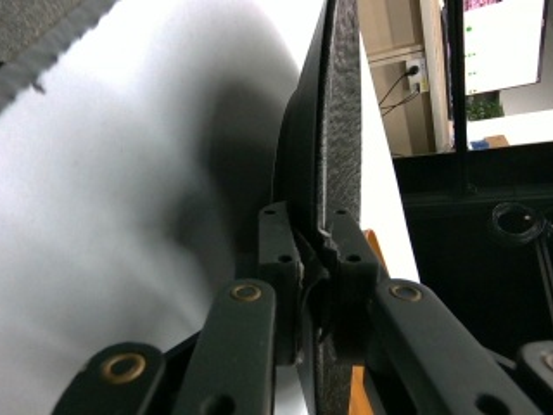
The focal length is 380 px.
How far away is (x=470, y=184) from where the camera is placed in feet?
4.04

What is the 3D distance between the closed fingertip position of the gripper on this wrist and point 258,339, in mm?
57

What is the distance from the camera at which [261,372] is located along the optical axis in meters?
0.05

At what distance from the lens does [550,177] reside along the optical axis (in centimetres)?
114.1

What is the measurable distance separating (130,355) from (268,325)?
0.02 metres

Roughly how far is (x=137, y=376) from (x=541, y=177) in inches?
54.33

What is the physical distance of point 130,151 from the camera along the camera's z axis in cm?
11.1

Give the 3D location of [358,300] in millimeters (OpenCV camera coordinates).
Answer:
(18, 20, 81)

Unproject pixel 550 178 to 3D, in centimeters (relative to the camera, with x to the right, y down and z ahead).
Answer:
(83.2, -8.7, 114.2)

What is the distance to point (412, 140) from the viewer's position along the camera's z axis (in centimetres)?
163.5

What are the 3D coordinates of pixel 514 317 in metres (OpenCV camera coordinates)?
(0.715, 0.330, 1.131)

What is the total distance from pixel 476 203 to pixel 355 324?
4.134 feet

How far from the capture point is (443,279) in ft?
4.09

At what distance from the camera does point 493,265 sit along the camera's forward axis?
1.16 meters

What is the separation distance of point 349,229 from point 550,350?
0.05 meters

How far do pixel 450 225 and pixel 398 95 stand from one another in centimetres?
59.6

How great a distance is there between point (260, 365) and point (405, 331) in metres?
0.03

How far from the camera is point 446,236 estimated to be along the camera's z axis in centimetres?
124.1

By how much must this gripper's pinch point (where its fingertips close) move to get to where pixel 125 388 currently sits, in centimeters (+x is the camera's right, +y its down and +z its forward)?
(-2.9, 1.7, -6.3)

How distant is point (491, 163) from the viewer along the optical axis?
3.919ft
